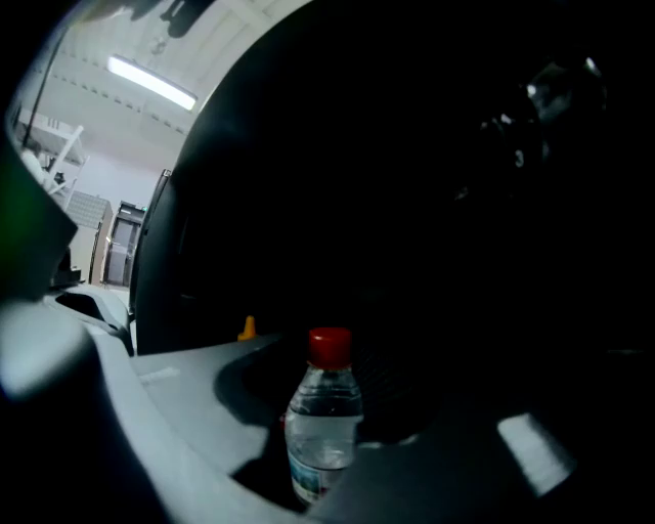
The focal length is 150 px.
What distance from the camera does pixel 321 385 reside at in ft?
0.26

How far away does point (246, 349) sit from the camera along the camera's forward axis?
6.6cm

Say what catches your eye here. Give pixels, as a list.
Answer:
- bottle (321, 430)

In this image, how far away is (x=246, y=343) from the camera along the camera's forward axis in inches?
2.88

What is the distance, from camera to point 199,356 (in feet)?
0.15

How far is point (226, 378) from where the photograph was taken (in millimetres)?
45

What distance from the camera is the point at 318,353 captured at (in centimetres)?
8.6
